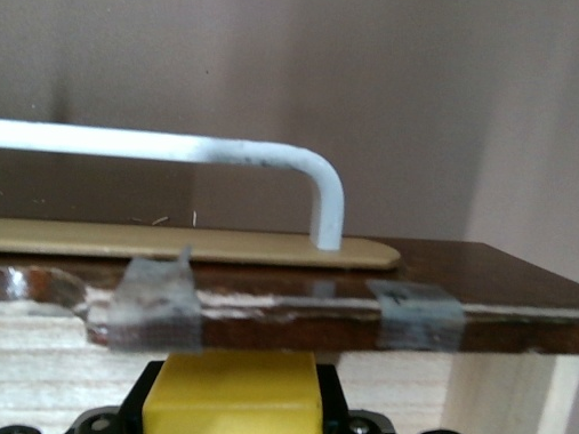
how far away is the yellow block seen at 231,426 from the point at 283,281
(Unit: cm) Just the number.
4.3
Compute the depth of the yellow block seen at 231,426 in camera coordinates. (Unit: cm) Just the number.
11.8
What distance is there between the point at 242,362 and the point at 289,217 in cm? Just the number.
16.1
For the point at 344,265 and the point at 71,305, which is farther from the camera?
point at 344,265
What's the as-the-crow-flies distance from the point at 344,265 to the point at 329,125 in cm? Just the number.
17.1
